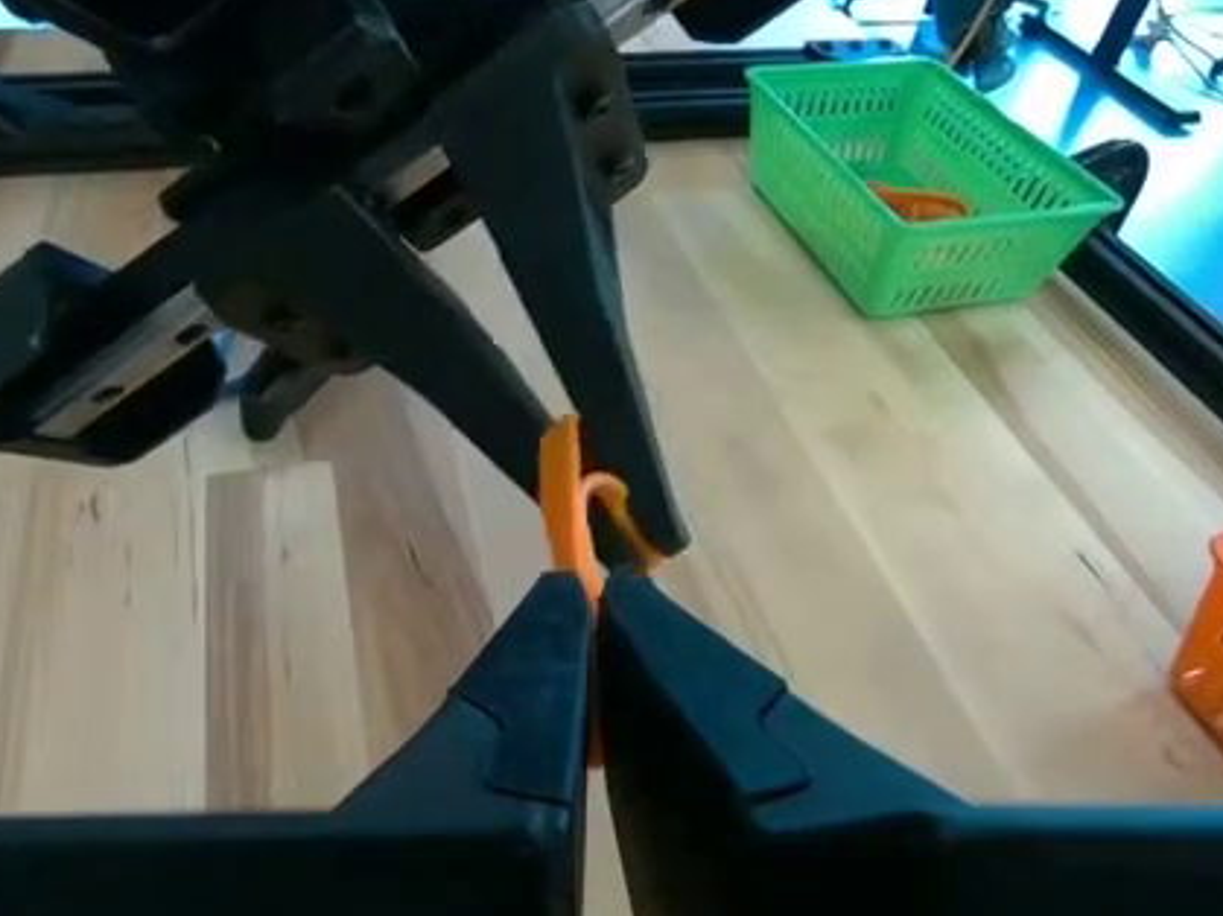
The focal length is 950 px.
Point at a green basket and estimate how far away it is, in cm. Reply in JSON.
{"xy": [885, 123], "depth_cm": 50.8}
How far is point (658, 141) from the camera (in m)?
0.534
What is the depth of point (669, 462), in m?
0.353
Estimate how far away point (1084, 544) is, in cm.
33.7
